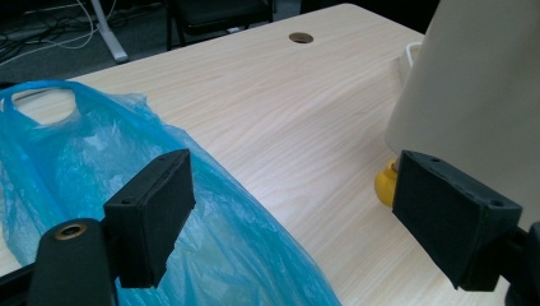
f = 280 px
(1) how far apart the bin at [470, 82] and the spot at [369, 226]
In cm, please. Roughly is fine.
Solution: Around 16 cm.
(2) Tell me the distance between the bag at [96, 147] and the spot at [187, 171]. In cm, please. Roughly is fine.
Solution: It's about 23 cm.
(3) How much depth separates the spot at [522, 73] from the bag at [96, 147] in cm? Roughly is fine.
Solution: 12 cm behind.
(4) Which is nearer in depth, the spot at [329, 80] or the bin at [470, 82]?
Solution: The bin at [470, 82], it seems.
(5) Say how much deeper the spot at [378, 123] sits than the spot at [473, 140]. In cm, please. Roughly is fine.
Solution: It's 20 cm deeper.
(6) Please report the distance between the lens and the spot at [415, 281]. In cm, please. Roughly is fine.
Solution: Roughly 25 cm.
(7) So how far away from us is the spot at [187, 171] in this picture in cm? Roughly is fine.
Solution: It's about 9 cm away.
(8) Say the depth of the spot at [369, 226]. In cm, please. Roughly is fine.
Solution: The depth is 28 cm.
